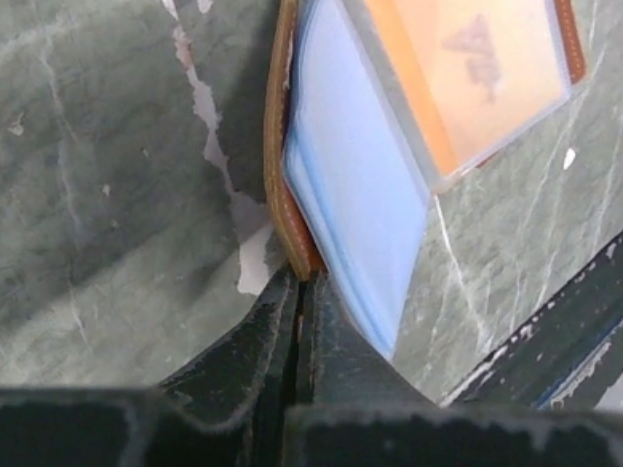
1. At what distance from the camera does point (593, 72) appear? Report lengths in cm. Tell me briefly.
The depth of point (593, 72) is 28.2 centimetres.
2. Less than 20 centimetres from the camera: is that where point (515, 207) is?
No
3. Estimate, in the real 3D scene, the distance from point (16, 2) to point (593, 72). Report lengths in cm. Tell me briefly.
Between point (16, 2) and point (593, 72), the distance is 24.7 centimetres.
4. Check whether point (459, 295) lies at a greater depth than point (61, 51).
Yes
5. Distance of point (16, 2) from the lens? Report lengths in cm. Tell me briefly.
In camera coordinates, point (16, 2) has a depth of 13.0 centimetres.
